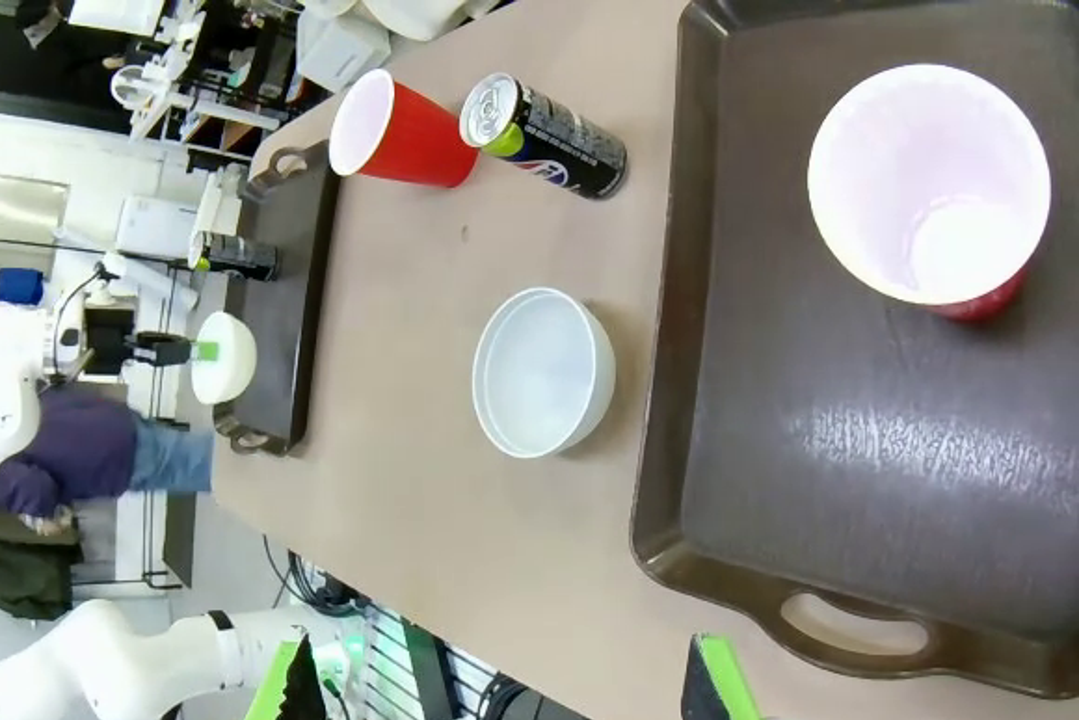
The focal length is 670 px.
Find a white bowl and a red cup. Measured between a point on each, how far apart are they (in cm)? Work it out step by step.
White bowl: pixel (544, 376), depth ≈ 48.7 cm
Red cup: pixel (391, 134), depth ≈ 48.5 cm
Offset across the image ≈ 22.8 cm
Depth offset = 48.7 - 48.5 = 0.2 cm
Total distance = sqrt(offset across the image^2 + depth offset^2) = sqrt(22.8^2 + 0.2^2) = 22.8 cm
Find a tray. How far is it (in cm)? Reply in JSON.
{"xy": [291, 214], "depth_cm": 80.7}
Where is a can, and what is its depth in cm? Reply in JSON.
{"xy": [514, 121], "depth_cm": 36.5}
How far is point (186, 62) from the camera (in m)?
2.397
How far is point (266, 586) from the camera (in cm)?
314.4
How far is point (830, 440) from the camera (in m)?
0.332
